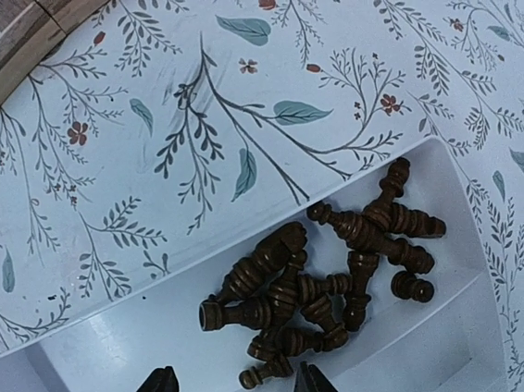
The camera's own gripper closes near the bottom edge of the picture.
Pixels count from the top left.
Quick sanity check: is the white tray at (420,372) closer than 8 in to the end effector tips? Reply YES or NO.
YES
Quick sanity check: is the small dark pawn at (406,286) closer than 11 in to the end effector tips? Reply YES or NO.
YES
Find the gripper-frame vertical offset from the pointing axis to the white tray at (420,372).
down by 2.8 in
